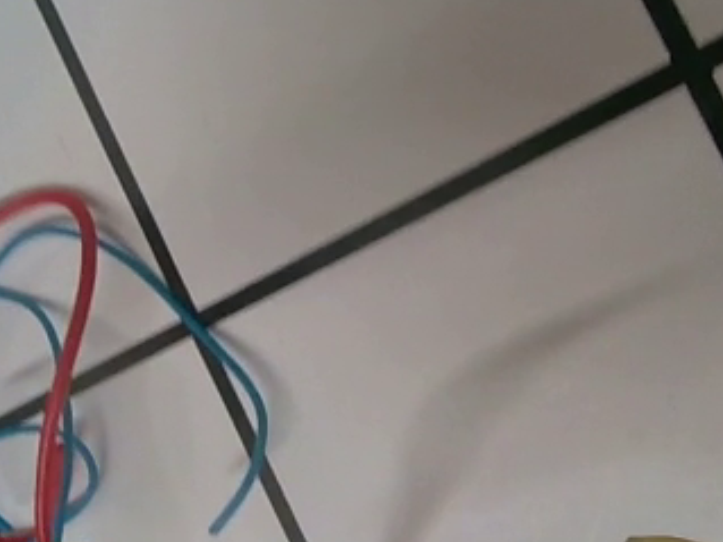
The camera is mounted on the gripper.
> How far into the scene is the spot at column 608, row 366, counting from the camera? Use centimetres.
14.0
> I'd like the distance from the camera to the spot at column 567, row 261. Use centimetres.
14.0
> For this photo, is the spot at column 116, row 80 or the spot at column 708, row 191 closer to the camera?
spot at column 708, row 191
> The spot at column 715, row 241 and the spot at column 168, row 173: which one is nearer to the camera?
spot at column 715, row 241
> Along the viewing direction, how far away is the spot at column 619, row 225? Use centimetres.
13.5
